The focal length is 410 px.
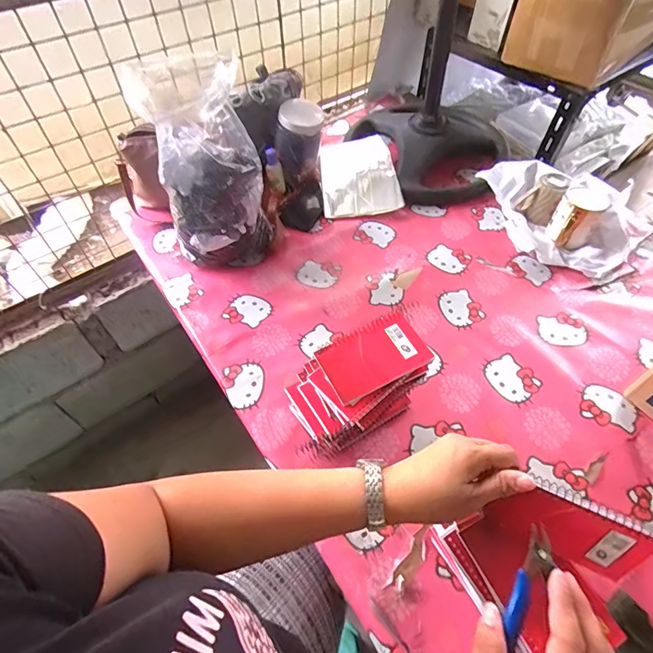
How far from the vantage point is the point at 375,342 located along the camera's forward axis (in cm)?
53.0

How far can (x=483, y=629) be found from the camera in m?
0.303

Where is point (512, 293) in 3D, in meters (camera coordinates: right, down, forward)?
(0.343, -0.061, 0.760)

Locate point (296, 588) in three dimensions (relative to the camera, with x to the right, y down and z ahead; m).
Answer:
(-0.039, 0.338, 0.537)

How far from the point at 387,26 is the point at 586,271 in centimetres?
80.2

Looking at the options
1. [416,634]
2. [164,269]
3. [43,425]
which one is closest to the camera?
[416,634]

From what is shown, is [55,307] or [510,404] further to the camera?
[55,307]

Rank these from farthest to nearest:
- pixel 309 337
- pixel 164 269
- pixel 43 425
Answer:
1. pixel 43 425
2. pixel 164 269
3. pixel 309 337

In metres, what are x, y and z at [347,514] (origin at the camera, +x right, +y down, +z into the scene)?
(0.019, 0.162, 0.358)

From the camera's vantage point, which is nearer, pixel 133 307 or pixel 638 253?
pixel 638 253

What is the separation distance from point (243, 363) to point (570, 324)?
0.567m

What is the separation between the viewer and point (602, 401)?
0.626 meters

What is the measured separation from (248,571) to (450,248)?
2.159ft

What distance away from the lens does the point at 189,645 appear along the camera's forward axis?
233mm

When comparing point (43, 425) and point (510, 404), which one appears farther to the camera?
point (43, 425)

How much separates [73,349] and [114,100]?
56.9 cm

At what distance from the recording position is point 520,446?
0.596 metres

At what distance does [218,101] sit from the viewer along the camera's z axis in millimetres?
627

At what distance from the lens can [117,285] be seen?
105.6 cm

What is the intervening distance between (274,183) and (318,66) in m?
0.418

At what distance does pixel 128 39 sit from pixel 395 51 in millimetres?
685

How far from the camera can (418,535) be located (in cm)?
52.7

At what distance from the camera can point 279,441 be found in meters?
0.608
